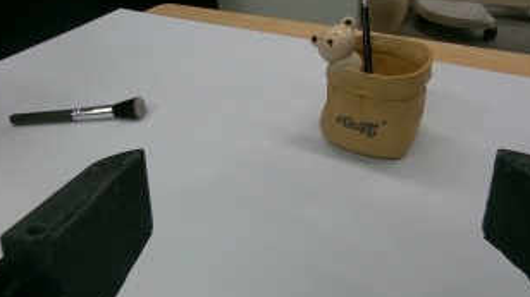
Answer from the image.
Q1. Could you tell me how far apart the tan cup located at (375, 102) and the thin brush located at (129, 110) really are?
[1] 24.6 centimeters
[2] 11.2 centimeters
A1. [1] 24.6 centimeters

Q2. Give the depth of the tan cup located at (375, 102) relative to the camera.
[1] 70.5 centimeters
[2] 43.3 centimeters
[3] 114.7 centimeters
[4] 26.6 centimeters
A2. [4] 26.6 centimeters

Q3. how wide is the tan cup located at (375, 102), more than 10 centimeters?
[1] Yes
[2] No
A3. [2] No

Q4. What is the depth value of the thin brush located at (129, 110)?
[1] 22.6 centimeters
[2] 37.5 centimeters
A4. [2] 37.5 centimeters

